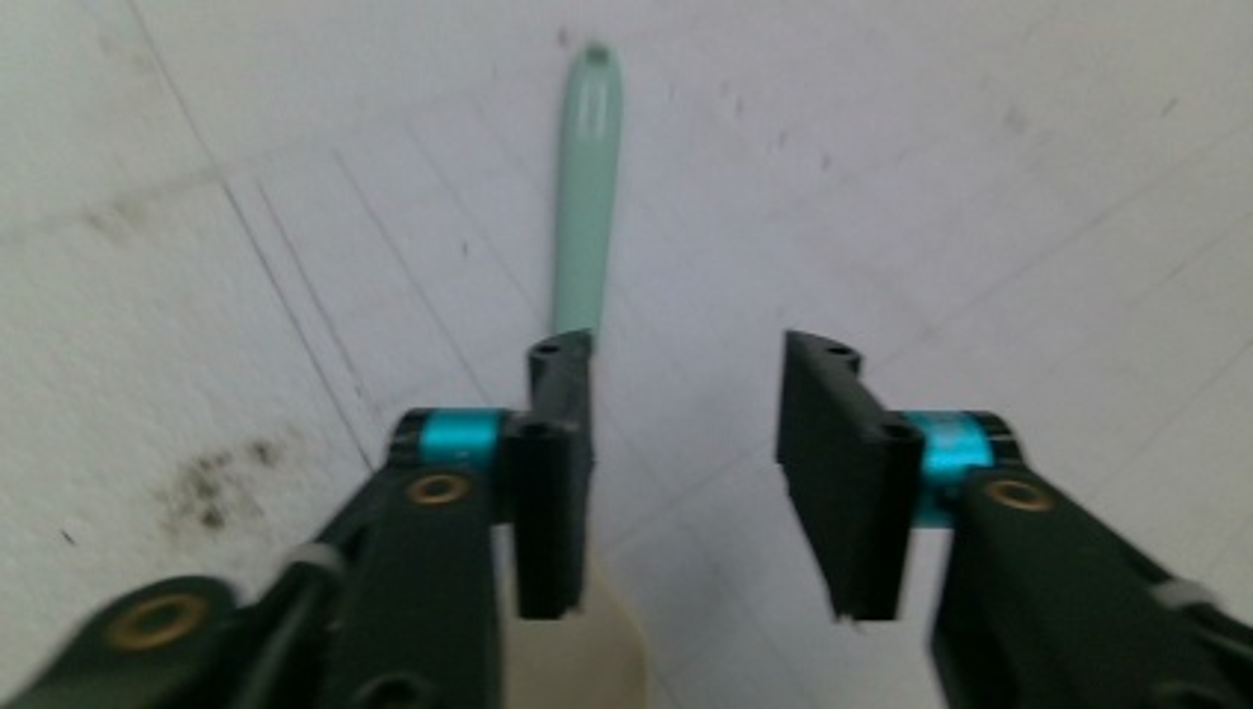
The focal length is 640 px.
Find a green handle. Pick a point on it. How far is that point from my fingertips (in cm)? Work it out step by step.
Where the fingertips would meet: at (681, 396), depth ≈ 11.4 cm
Green handle: at (592, 84), depth ≈ 19.1 cm
Ahead = object depth − fingertip depth = 19.1 − 11.4 = 7.7 cm
Right of the fingertips ≈ -2.0 cm
Down from the fingertips ≈ -8.8 cm
Distance = √(ahead² + right² + down²) = √(7.7² + (-2.0)² + (-8.8)²) = 11.9 cm
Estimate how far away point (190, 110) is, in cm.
16.6
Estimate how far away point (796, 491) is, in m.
0.096
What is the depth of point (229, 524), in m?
0.115
